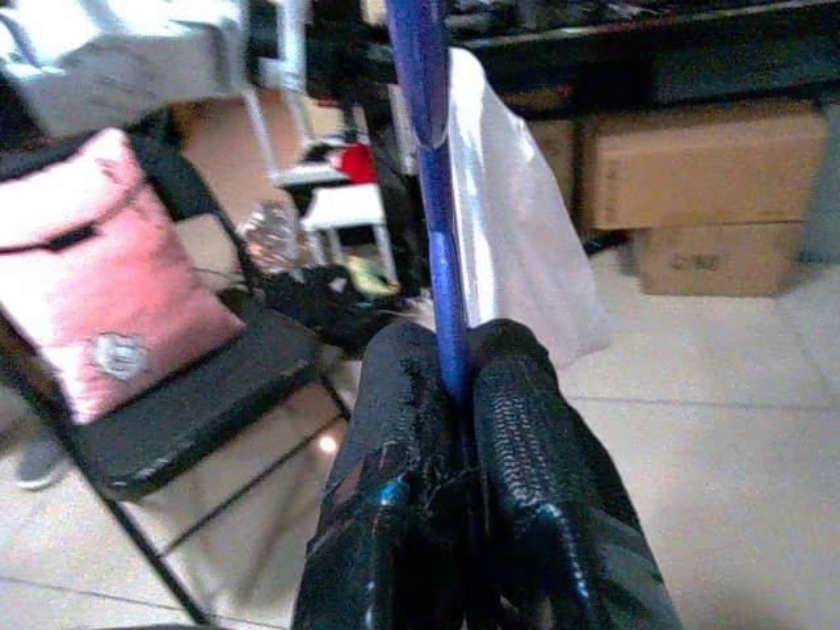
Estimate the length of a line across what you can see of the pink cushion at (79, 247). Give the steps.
Physical size ≈ 35.9 cm
Edge pixels: (33, 174), (161, 378)
Size in pixels = √((161 − 33)² + (378 − 174)²) = 241 px
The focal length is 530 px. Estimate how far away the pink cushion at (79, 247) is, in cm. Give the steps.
Depth = focal length × physical size / size in pixels = 530 × 35.9 / 241 = 79.0 cm
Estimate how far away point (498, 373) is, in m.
0.074
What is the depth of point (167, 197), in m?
0.965
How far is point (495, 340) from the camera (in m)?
0.084
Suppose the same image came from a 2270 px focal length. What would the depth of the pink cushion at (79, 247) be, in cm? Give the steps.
Depth = focal length × physical size / size in pixels = 2270 × 35.9 / 241 = 338.1 cm
